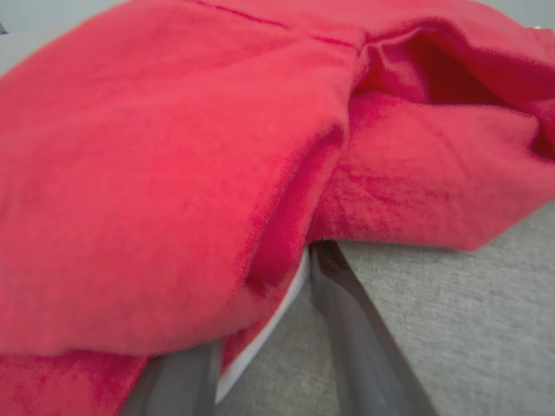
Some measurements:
Depth reading at the spot at pixel 440,238? Measure in centimetres. Return JSON.
Answer:
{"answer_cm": 8.9}
Range to the spot at pixel 435,303? Measure in centimetres. Return JSON.
Answer:
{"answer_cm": 8.6}
Is the separation between the spot at pixel 455,247 and the camera under 6 centimeters? Return JSON.
Answer:
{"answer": false}
What's the distance from my viewpoint to the spot at pixel 535,372? Measure in centimetres. Return JSON.
Answer:
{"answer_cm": 7.4}
Estimate the camera's range to the spot at pixel 172,53. Measure in centimetres. Return JSON.
Answer:
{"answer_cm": 7.5}
Range to the spot at pixel 551,292? Measure in centimetres. Return JSON.
Answer:
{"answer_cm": 8.5}
